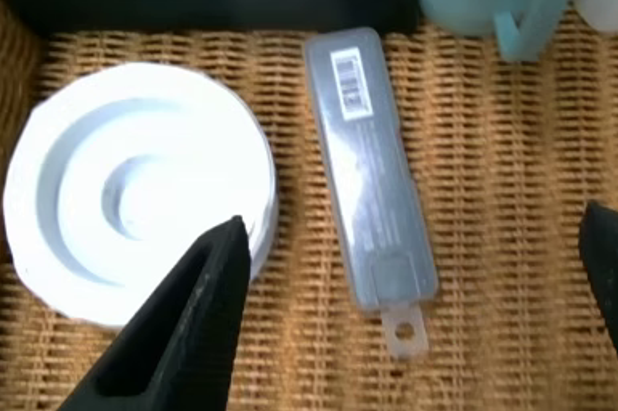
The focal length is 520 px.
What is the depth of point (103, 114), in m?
0.205
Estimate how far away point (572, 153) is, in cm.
23.9
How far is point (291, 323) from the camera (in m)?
0.219
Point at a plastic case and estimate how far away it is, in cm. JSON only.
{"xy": [369, 175], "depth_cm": 21.7}
